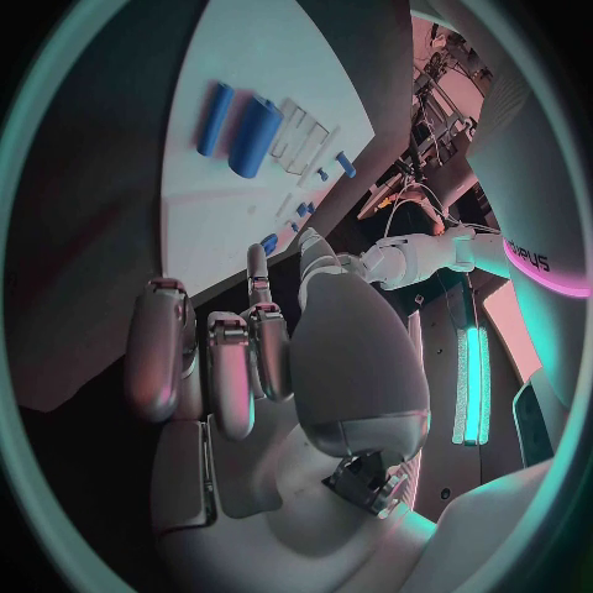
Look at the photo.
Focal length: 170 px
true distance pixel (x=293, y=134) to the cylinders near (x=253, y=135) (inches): 2.5
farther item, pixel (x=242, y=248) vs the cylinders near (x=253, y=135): pixel (x=242, y=248)
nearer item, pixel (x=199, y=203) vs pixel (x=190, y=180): pixel (x=190, y=180)
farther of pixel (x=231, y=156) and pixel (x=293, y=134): pixel (x=293, y=134)
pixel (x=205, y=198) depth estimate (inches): 6.3
